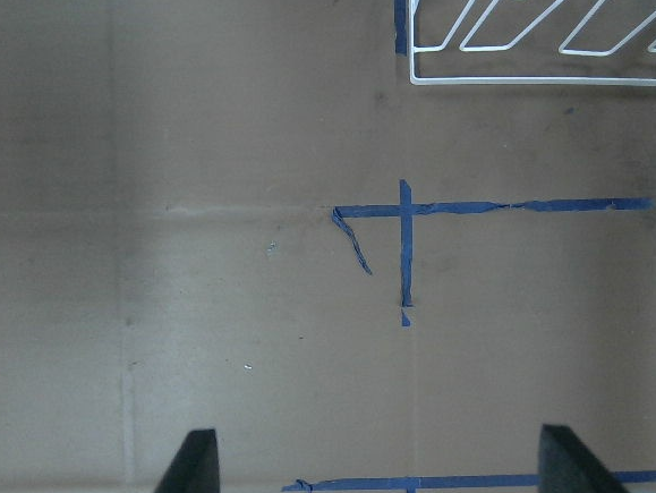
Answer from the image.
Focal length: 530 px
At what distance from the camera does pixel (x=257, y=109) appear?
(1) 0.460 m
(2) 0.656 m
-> (1)
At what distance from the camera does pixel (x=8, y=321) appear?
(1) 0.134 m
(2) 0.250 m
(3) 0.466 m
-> (3)
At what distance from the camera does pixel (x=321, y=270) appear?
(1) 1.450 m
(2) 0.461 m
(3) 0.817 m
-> (2)
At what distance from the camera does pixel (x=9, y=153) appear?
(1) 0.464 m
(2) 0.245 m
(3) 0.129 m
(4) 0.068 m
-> (1)
